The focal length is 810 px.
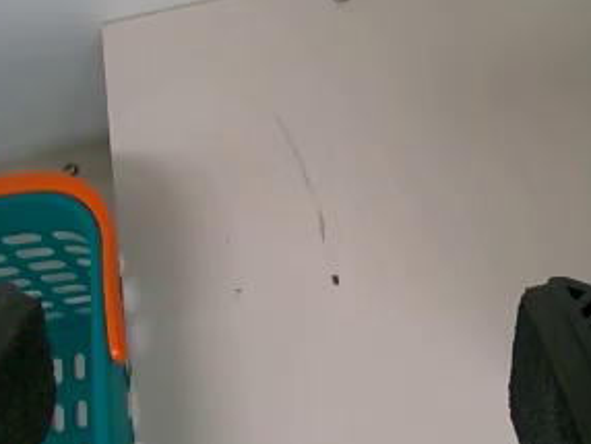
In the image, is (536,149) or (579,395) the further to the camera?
(536,149)

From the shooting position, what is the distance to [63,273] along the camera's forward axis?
562 mm

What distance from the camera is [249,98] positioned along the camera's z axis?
544 mm

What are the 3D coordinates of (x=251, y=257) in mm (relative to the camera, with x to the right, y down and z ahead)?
(-27, 22, 498)

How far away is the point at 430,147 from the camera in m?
0.506

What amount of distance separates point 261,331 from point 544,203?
0.609ft

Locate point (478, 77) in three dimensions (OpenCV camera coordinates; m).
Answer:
(0.119, -0.094, 0.521)

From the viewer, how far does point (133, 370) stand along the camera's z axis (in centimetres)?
48.3

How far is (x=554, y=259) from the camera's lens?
1.520 ft

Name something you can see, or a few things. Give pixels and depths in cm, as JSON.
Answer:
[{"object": "teal plastic basket", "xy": [94, 246], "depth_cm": 45.3}]

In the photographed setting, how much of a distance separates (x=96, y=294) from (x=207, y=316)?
0.077 m

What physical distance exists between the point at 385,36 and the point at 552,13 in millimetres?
112

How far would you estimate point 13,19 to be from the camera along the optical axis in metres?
0.565

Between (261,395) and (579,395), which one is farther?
(261,395)

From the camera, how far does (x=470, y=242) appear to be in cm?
47.7

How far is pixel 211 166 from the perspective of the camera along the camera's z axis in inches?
20.82

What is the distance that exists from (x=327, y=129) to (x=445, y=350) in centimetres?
16.4
